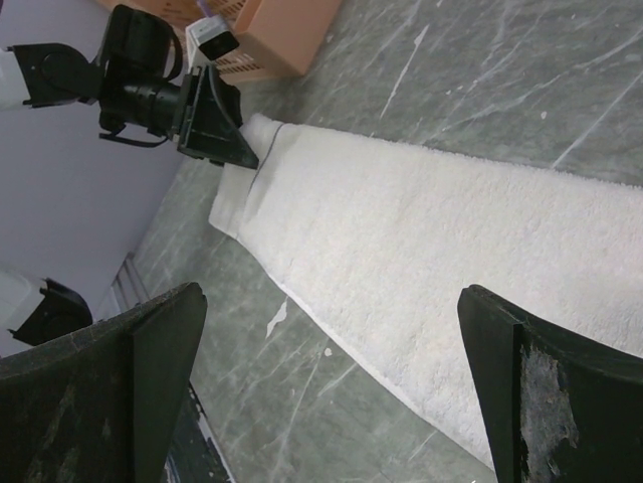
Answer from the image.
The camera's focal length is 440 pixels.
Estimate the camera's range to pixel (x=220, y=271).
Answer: About 53.3 cm from the camera.
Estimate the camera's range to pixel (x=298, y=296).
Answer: About 39.1 cm from the camera.
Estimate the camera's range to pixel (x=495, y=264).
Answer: About 25.4 cm from the camera.
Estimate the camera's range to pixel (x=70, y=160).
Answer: About 75.7 cm from the camera.
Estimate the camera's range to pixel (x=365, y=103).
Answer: About 43.1 cm from the camera.
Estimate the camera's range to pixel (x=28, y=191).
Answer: About 74.2 cm from the camera.
